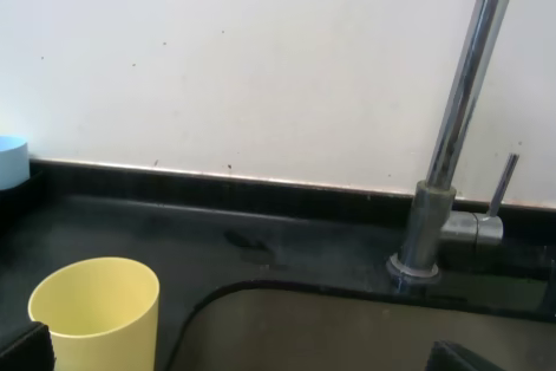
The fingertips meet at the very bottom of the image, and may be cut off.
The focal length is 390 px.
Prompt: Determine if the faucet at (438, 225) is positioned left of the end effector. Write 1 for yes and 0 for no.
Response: 0

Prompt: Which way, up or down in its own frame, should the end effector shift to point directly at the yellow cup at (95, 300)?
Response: down

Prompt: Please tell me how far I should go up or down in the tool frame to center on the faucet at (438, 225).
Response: down 4.5 inches

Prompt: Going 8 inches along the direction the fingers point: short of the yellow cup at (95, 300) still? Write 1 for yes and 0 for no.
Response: 0

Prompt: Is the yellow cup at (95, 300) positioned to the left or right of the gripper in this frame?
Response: left

